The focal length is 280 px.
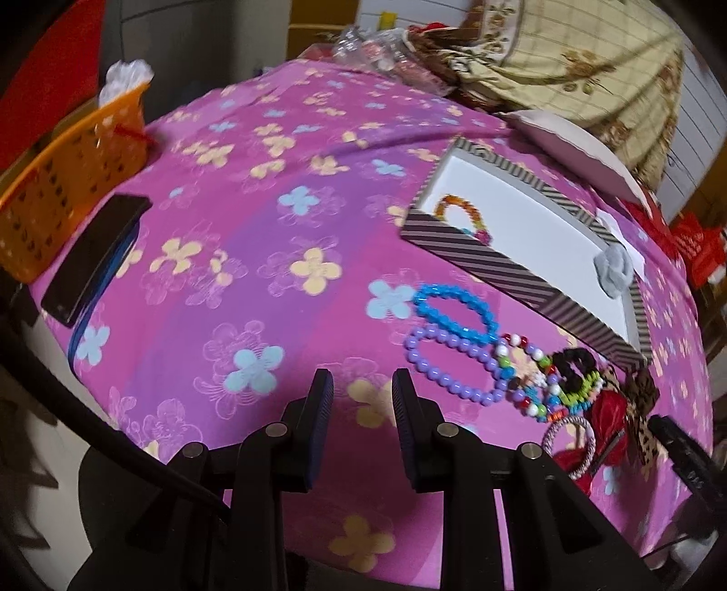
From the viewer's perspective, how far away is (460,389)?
0.177 metres

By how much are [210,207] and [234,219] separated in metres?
0.034

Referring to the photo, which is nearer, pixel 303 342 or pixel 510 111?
pixel 303 342

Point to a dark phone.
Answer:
(97, 256)

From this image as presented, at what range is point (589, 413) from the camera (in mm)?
175

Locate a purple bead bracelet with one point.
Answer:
[454,366]

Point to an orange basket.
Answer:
[68, 181]

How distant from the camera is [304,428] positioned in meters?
0.080

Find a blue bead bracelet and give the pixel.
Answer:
[456,313]

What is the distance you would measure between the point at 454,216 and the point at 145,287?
0.998 ft

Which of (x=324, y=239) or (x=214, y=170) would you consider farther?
(x=214, y=170)

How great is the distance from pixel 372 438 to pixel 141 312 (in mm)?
195

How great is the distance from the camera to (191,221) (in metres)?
0.220

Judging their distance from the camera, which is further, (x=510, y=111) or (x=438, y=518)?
(x=510, y=111)

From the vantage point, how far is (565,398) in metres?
0.179

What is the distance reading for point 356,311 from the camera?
20.1cm

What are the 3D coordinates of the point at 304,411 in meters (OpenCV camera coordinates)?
(-0.020, 0.036, 0.089)

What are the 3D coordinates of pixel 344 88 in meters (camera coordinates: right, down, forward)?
(-0.043, -0.467, 0.471)

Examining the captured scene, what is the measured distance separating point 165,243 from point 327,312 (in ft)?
0.549

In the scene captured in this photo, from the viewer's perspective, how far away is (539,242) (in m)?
0.291

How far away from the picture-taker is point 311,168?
28.3 cm
